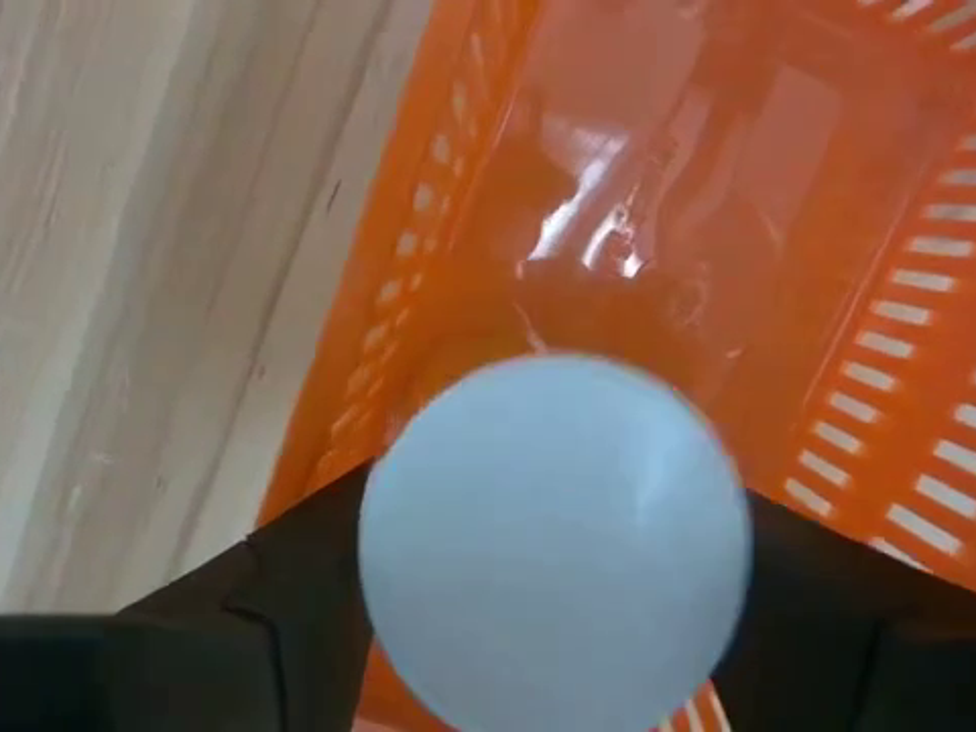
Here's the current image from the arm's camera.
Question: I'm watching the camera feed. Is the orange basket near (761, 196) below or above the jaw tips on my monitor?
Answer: In the image, the orange basket near (761, 196) is above the jaw tips.

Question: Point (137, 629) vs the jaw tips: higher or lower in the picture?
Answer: Point (137, 629) is lower in the picture.

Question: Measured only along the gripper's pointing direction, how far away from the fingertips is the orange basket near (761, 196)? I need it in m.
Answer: 0.043 metres from the fingertips.

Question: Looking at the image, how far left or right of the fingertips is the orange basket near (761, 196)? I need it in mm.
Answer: Best guess: 50 millimetres to the right.

